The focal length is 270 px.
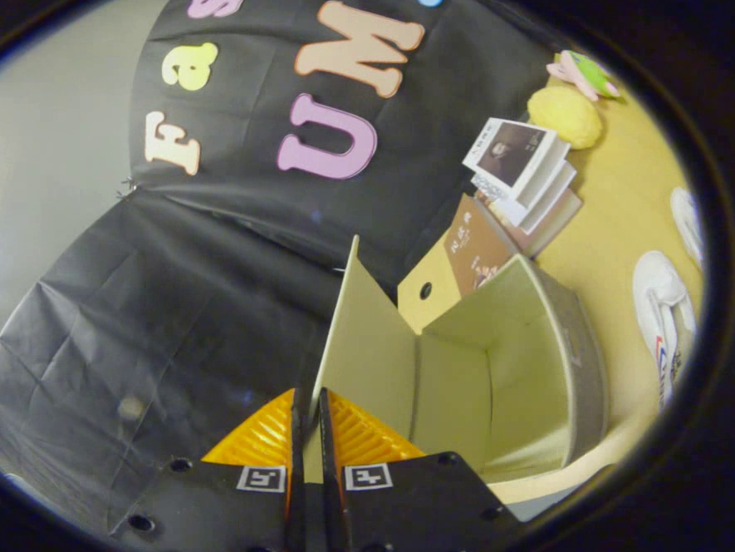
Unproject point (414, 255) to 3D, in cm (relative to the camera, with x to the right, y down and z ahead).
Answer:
(19.2, -9.3, 108.5)

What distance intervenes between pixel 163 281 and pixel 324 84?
90.3 centimetres

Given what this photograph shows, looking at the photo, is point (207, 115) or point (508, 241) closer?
point (508, 241)

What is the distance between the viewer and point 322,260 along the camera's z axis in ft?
3.66

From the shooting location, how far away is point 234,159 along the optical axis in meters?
0.85

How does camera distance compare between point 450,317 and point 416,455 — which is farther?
point 450,317

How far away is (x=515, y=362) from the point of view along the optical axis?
0.36 meters

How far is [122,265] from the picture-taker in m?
0.65

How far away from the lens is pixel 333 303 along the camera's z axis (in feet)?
3.27

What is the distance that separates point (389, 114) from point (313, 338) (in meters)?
0.87

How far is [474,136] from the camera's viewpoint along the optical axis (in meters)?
0.72

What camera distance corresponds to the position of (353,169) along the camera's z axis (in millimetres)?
874

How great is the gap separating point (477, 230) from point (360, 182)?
19.78 inches

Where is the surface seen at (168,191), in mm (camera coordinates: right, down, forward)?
(-857, -452, 919)

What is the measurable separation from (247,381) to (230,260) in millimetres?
504

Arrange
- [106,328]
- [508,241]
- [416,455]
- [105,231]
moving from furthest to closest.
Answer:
[105,231] > [106,328] > [508,241] > [416,455]

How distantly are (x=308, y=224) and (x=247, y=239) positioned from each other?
0.25 m

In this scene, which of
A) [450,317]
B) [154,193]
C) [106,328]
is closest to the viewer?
[450,317]

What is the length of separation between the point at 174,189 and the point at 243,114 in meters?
0.52

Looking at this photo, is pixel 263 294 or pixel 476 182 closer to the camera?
pixel 476 182

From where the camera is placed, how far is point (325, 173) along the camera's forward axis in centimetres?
89.2

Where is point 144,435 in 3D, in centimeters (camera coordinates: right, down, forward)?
(-55.5, 48.8, 40.7)

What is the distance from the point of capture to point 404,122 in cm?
72.9
